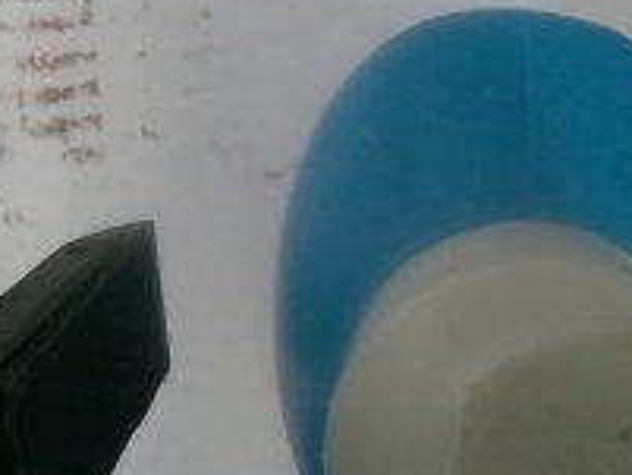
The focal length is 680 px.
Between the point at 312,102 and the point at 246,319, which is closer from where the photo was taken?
the point at 312,102

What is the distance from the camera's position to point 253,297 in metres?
0.255

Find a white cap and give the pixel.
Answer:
[545,416]

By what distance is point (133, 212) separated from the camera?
252 mm

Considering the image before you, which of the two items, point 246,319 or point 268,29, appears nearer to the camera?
point 268,29

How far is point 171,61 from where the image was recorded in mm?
237

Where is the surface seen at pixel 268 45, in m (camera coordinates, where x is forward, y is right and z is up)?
(0.231, -0.016, 0.065)

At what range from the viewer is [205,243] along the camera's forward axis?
25.2cm

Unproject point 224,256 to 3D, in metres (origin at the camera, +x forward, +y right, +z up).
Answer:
(0.252, -0.032, -0.007)

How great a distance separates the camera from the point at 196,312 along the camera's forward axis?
26.0 cm

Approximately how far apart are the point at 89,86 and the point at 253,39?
0.197 feet

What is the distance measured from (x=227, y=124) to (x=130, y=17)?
0.048 m

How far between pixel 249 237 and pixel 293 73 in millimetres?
60

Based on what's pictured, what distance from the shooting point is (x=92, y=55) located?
24.0 centimetres

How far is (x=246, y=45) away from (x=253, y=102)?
1.9 cm

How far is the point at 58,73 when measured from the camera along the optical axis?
0.243 m

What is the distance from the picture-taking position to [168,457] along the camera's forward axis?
278mm
